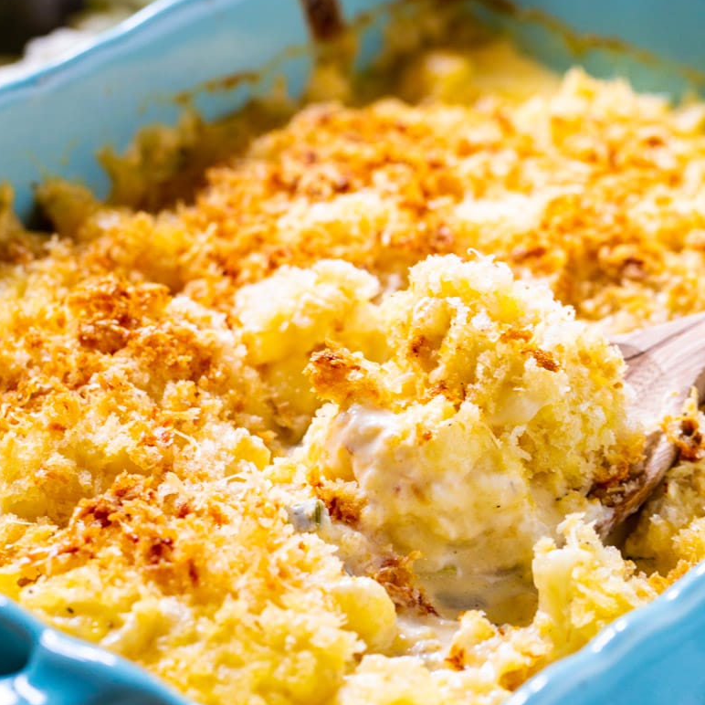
* **the serving scoop of cauliflower near (447, 417) aperture needed:** 8.0 centimeters.
